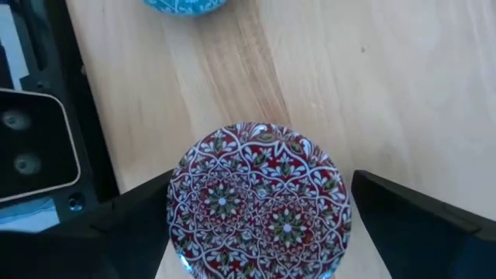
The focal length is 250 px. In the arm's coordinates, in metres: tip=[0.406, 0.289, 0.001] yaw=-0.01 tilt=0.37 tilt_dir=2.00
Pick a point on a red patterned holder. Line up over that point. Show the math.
Red patterned holder: pixel (260, 202)
Going straight down, the gripper lands at: (271, 181)
Gap right in the picture ~ -0.001 m
Gap up in the picture ~ -0.002 m
Picture right, in the arm's axes = (cos(yaw), sin(yaw)) = (cos(-0.01), sin(-0.01)) = (1.000, -0.010)
Picture up, in the arm's axes = (-sin(yaw), cos(yaw)) = (0.010, 1.000)
Move = gap right * picture right + gap up * picture up = -0.001 * (1.000, -0.010) + (-0.002) * (0.010, 1.000) = (-0.001, -0.002) m
Goal = tip + move = (0.406, 0.289) + (-0.001, -0.002) = (0.405, 0.287) m
Distance to move = sqrt((-0.001)**2 + (-0.002)**2) = 0.002 m
Lined up to begin with (within 0.02 m)? 0.002 < 0.02, so yes
